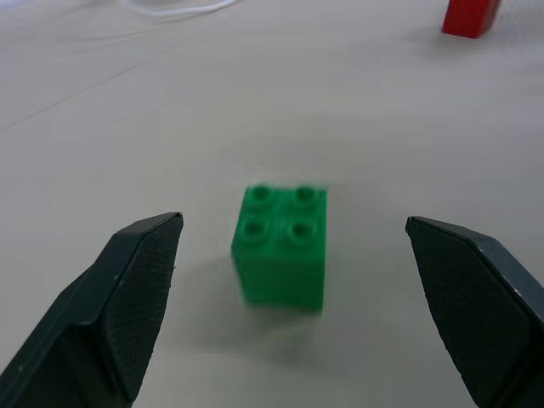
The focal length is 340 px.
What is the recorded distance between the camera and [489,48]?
0.250 metres

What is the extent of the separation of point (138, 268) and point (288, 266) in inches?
1.92

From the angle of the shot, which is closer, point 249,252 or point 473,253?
point 473,253

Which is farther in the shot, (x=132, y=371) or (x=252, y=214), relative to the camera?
(x=252, y=214)

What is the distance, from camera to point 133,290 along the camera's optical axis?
6.6 cm

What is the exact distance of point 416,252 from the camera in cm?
9.6

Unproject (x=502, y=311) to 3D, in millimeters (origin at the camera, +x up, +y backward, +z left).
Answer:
(-20, -63, -44)

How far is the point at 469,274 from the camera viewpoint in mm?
72

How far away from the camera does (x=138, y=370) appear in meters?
0.069

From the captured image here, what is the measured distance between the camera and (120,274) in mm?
63

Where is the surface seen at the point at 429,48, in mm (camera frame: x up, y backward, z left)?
(126, -265, -126)

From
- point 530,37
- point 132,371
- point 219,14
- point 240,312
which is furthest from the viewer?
point 219,14

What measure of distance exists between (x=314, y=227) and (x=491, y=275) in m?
0.052

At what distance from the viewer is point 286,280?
0.110m

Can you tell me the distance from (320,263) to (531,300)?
52 millimetres

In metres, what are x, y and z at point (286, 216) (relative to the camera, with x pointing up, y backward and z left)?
(-0.004, -0.113, -0.005)

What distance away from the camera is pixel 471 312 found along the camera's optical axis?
7.1 centimetres

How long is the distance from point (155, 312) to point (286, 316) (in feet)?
0.179

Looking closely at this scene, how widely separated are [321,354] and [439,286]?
1.71 inches

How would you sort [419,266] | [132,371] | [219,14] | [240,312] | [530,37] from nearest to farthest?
[132,371]
[419,266]
[240,312]
[530,37]
[219,14]

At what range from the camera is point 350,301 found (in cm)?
11.5

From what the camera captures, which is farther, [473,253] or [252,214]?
[252,214]

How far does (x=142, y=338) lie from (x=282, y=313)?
0.195ft
